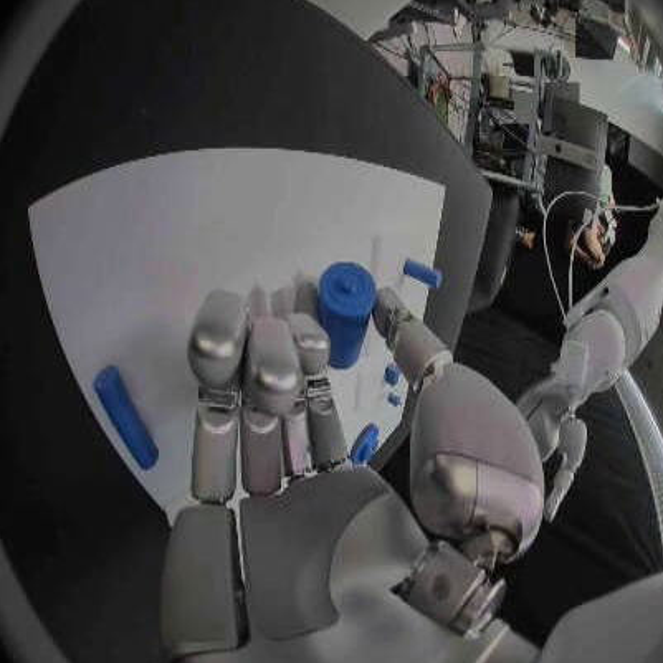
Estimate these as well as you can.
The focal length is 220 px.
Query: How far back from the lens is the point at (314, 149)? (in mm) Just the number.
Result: 126
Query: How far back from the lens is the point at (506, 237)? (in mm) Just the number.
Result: 987
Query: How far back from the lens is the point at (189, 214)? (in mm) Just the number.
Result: 91
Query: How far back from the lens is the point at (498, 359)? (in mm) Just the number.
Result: 1617
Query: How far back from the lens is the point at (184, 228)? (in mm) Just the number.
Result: 92
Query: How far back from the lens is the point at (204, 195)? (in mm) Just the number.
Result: 93
